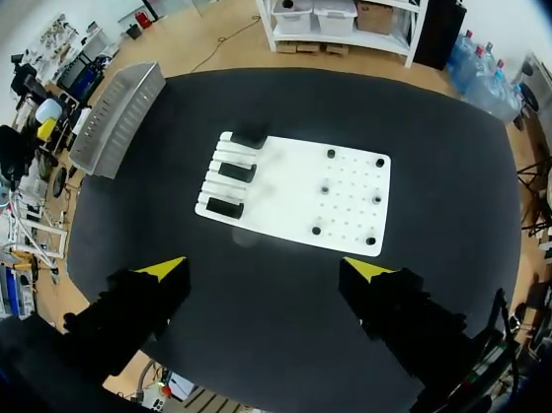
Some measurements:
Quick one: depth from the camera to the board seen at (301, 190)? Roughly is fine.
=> Maybe 31cm.
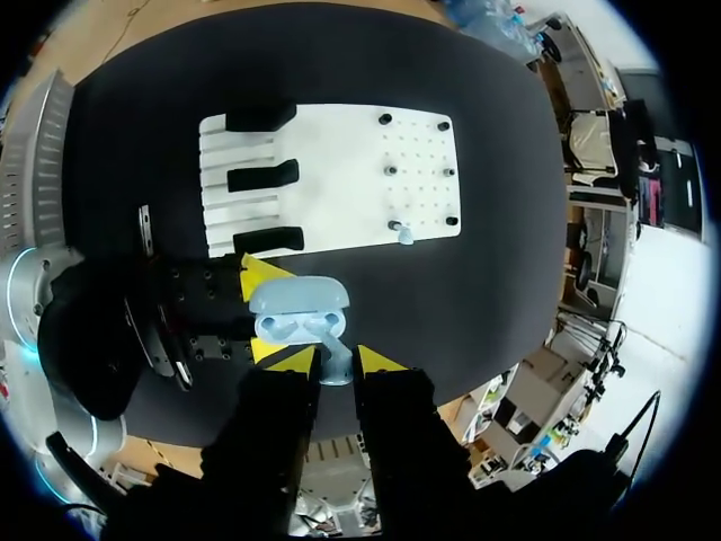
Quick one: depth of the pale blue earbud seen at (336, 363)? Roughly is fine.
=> Maybe 10cm.
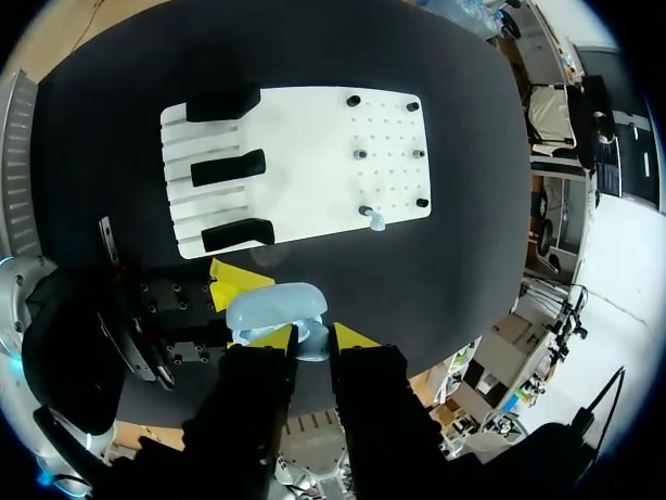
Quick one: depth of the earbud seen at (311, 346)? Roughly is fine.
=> Maybe 10cm.
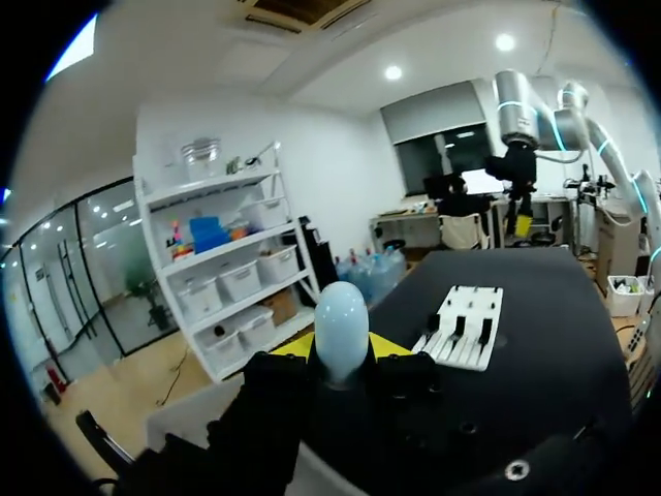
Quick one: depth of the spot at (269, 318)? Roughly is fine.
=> Maybe 156cm.
